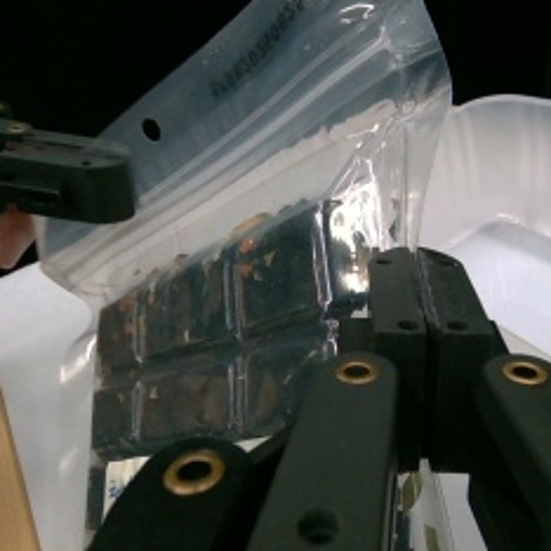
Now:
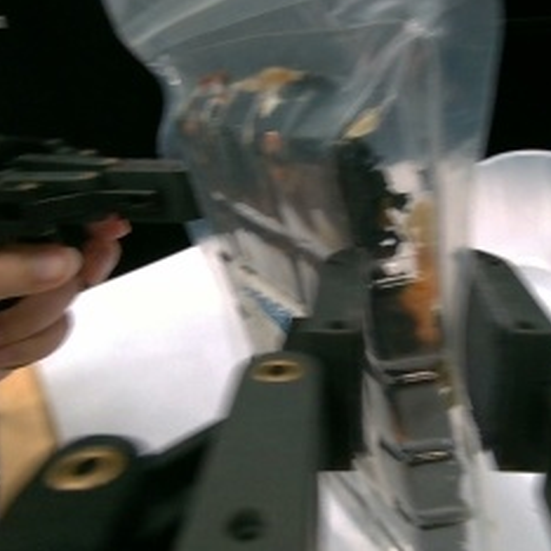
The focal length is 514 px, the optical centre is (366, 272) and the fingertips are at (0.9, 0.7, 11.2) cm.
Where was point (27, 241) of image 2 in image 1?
out of view
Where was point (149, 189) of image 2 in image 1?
[53, 187]
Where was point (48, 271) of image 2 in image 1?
out of view
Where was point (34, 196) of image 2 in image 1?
out of view
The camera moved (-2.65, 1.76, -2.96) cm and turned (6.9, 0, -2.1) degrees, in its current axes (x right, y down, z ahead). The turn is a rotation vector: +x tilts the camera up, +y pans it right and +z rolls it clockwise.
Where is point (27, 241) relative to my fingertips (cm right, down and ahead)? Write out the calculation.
Same point in image 1: out of view, so can't triangulate
Estimated depth: about 21.0 cm
Right of the camera: about -14.0 cm
Down from the camera: about -1.3 cm
From the fingertips = (right, down, depth) - fingertips = (-14.0, -1.3, 21.0) - (0.9, 0.7, 11.2) = (-14.9, -2.0, 9.8) cm
If I closed now, would that point be between the fingertips? no
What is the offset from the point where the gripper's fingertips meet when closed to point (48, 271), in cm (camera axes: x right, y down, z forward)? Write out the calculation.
Same point in image 1: out of view, so can't triangulate
Estimated depth: about 21.2 cm
Right of the camera: about -13.3 cm
Down from the camera: about 0.0 cm
From the fingertips = (right, down, depth) - fingertips = (-13.3, 0.0, 21.2) - (0.9, 0.7, 11.2) = (-14.2, -0.7, 10.0) cm
If I closed now, would that point be between the fingertips? no
